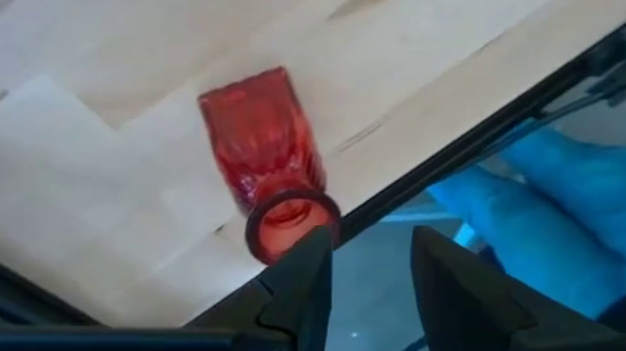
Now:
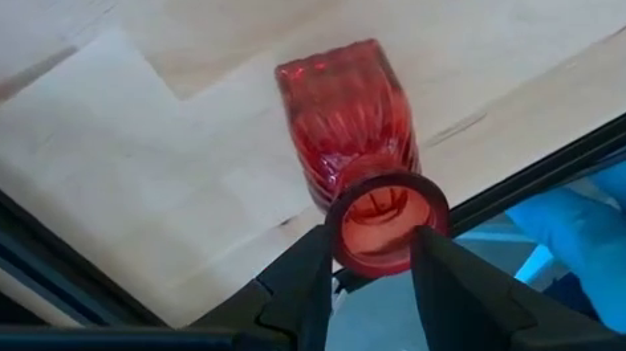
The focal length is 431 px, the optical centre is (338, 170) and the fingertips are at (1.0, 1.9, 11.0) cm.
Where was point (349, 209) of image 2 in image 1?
[264, 219]
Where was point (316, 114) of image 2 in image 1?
[233, 140]
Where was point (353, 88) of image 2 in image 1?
[264, 115]
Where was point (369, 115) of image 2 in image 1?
[277, 139]
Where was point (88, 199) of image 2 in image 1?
[29, 227]
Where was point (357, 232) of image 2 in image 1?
[274, 235]
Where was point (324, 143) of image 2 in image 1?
[241, 165]
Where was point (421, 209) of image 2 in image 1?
[320, 214]
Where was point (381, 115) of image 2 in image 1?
[287, 139]
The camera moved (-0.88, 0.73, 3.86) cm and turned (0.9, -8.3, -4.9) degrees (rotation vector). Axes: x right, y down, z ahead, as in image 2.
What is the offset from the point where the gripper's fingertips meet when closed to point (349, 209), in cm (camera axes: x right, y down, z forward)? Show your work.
Same point in image 1: (264, 219)
Lens distortion: small
Corrected for the turn = (264, 219) rotated by (-0.9, 8.3, 4.9) degrees = (323, 221)
Shift in x = 323 - 349 = -26 px
Pixels from centre = 323 - 338 = -15 px
Depth = (focal length * move right - pixels from centre * move ahead) / shift = (431 * (-0.88) - (-15) * 3.86) / (-26) = (-379.28 - (-57.9)) / (-26) = -321.38 / (-26) = 12.4 cm
Right of the camera = (x - centre x) * depth / focal length = (349 - 338) * 12.4 / 431 = 0.3 cm
Down from the camera = (y - centre y) * depth / focal length = (209 - 170) * 12.4 / 431 = 1.1 cm
Offset = (right, down, depth) - fingertips = (0.3, 1.1, 12.4) - (1.0, 1.9, 11.0) = (-0.7, -0.8, 1.4) cm
Between the fingers? no
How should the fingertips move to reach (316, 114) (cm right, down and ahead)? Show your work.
Same point in image 1: (233, 140)
Lens distortion: small
Corrected for the turn = (233, 140) rotated by (-0.9, 8.3, 4.9) degrees = (300, 141)
Shift in y = 141 - 114 = 27 px
Pixels from centre = 141 - 170 = -29 px
Depth = (focal length * move down - pixels from centre * move ahead) / shift = (431 * 0.73 - (-29) * 3.86) / 27 = (314.63 - (-111.94)) / 27 = 426.57 / 27 = 15.8 cm
Right of the camera = (x - centre x) * depth / focal length = (316 - 338) * 15.8 / 431 = -0.8 cm
Down from the camera = (y - centre y) * depth / focal length = (114 - 170) * 15.8 / 431 = -2.1 cm
Offset = (right, down, depth) - fingertips = (-0.8, -2.1, 15.8) - (1.0, 1.9, 11.0) = (-1.8, -4.0, 4.8) cm
Between the fingers? no
